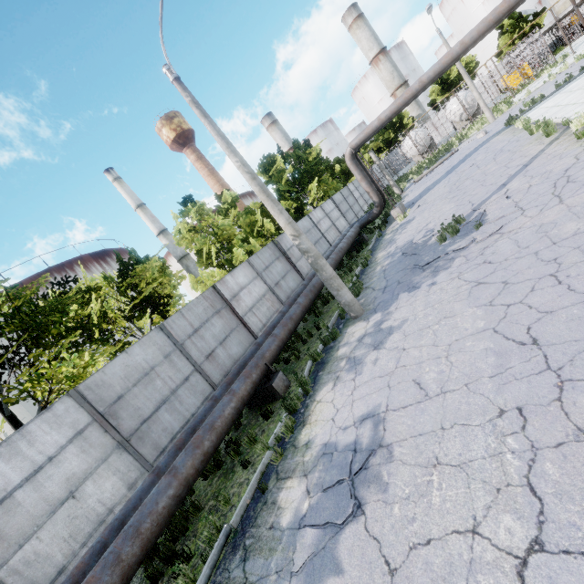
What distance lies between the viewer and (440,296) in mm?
6895

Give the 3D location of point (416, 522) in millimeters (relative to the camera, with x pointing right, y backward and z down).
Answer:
(1370, -3211, 2534)

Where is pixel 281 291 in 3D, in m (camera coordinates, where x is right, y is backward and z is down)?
(-0.54, -15.04, -0.02)

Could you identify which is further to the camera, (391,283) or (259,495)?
(391,283)

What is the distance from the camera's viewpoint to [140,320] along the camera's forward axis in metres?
16.6

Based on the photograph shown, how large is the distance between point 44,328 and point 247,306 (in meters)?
6.92

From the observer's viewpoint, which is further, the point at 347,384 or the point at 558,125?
the point at 558,125

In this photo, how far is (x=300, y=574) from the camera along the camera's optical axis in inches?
142

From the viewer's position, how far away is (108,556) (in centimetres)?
444

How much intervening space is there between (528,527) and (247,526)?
161 inches

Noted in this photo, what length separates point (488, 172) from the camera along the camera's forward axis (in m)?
12.9

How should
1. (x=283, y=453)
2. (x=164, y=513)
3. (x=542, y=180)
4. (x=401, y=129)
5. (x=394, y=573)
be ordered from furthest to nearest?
(x=401, y=129) > (x=542, y=180) > (x=283, y=453) > (x=164, y=513) > (x=394, y=573)

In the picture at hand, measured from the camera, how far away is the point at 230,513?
5.47 metres

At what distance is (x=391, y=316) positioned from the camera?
7.75 meters

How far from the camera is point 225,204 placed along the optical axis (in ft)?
88.7

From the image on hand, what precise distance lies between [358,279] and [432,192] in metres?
9.51

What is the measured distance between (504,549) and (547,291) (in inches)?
153

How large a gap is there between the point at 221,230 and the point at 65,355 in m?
9.76

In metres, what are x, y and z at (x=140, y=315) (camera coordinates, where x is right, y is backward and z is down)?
(-8.02, -15.51, 1.24)

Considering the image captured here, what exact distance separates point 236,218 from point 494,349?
25.2 meters

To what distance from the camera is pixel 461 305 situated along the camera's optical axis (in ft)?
19.8

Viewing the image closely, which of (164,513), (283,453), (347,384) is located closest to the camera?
(164,513)

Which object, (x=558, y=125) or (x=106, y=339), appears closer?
(x=106, y=339)
